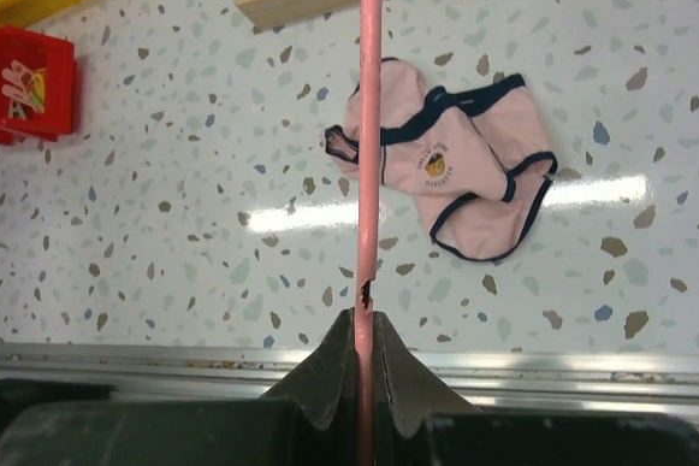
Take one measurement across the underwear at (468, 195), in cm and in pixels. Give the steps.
Actual size ~ 16.0 cm
Opposite edges: (468, 92), (468, 259)
Size in the image = 259 - 92 = 167 px
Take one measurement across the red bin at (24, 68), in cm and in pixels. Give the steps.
Actual size ~ 12.7 cm
Opposite edges: (25, 30), (25, 136)
Size in the image = 136 - 30 = 106 px
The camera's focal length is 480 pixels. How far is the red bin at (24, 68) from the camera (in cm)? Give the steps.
Depth = focal length * actual size / size in the image = 480 * 12.7 / 106 = 57.5 cm
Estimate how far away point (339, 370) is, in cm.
9.4
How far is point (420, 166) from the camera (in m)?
0.44
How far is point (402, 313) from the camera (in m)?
0.47
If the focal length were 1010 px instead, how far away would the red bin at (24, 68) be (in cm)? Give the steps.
Depth = focal length * actual size / size in the image = 1010 * 12.7 / 106 = 121.0 cm
